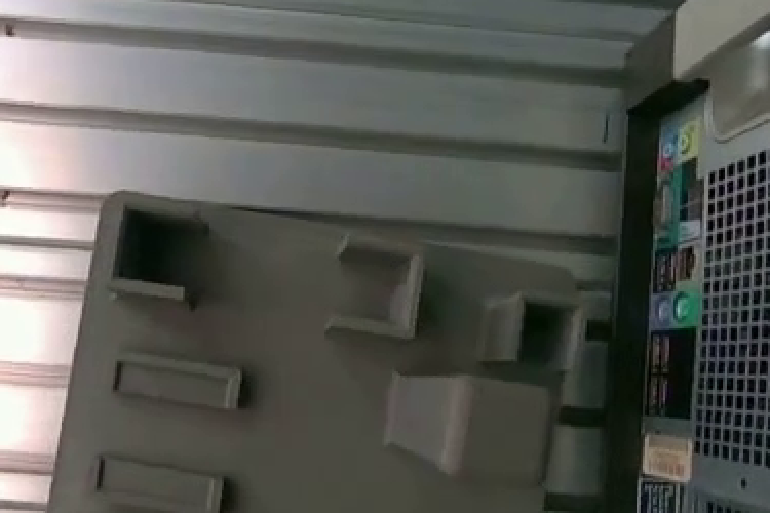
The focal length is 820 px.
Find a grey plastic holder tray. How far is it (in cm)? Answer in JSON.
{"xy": [313, 405], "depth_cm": 36.1}
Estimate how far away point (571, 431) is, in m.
0.370
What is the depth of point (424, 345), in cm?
36.4
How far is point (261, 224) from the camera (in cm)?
36.4
